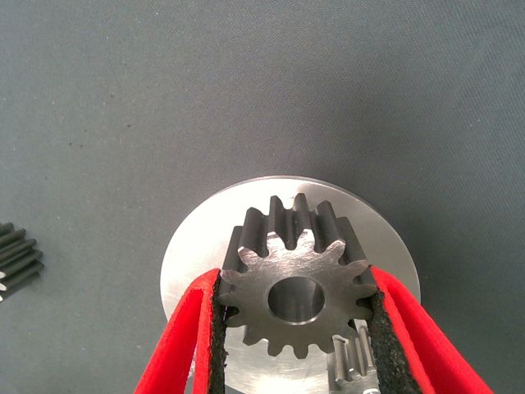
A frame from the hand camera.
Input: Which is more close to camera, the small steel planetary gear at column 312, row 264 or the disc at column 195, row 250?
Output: The small steel planetary gear, by the look of it.
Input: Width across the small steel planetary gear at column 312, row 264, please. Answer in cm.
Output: 3.8 cm, roughly.
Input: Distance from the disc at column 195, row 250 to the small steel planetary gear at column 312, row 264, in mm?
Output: approx 98 mm
